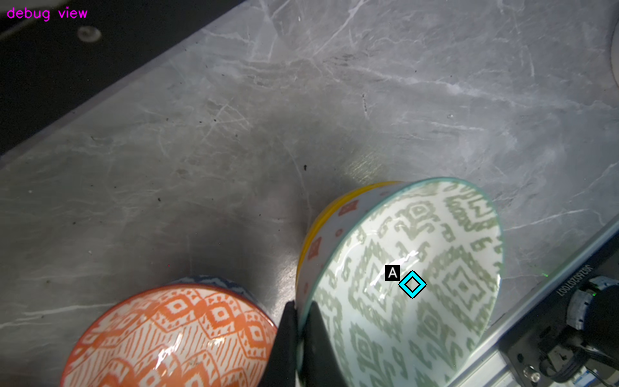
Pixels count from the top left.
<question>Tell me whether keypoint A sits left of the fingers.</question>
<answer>no</answer>
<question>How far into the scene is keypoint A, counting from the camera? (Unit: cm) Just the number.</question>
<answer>13.3</answer>
